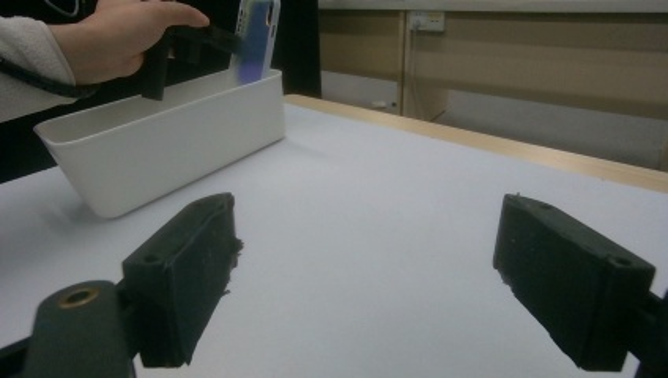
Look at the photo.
how much farther is the held case at (x=257, y=40) compared to the bin at (x=172, y=148)
Use a full sentence. Compared with the bin at (x=172, y=148), the held case at (x=257, y=40) is farther from the lens by 7.8 centimetres.
Along the viewing direction, how far away is pixel (x=260, y=107)? Use a full sentence. The estimated depth of pixel (x=260, y=107) from the camera is 45.3 centimetres.
The bin at (x=172, y=148) from the held case at (x=257, y=40), distance? Use a full sentence. The real-world distance between the bin at (x=172, y=148) and the held case at (x=257, y=40) is approximately 18.9 centimetres.
What's the distance to pixel (x=306, y=177) from the camera position? Use a full sentence. Relative to the camera, pixel (x=306, y=177) sits at a depth of 41.2 centimetres.
If you stretched a string from pixel (x=306, y=177) straight to pixel (x=503, y=84), how long would it be? Use a full sentence. The segment joining pixel (x=306, y=177) and pixel (x=503, y=84) has a length of 156.7 centimetres.
As seen in the photo, which lies farther from the camera: pixel (x=601, y=29) or pixel (x=416, y=51)? Use a full sentence. When pixel (x=601, y=29) and pixel (x=416, y=51) are compared by camera distance, the farther is pixel (x=416, y=51).
which is deeper pixel (x=152, y=329) or pixel (x=503, y=84)
Tell me briefly. For pixel (x=152, y=329) versus pixel (x=503, y=84), the deeper object is pixel (x=503, y=84).
How far back from the lens is pixel (x=646, y=43)? Answer in a sentence. The distance between the camera and pixel (x=646, y=43) comes out to 125.4 centimetres.
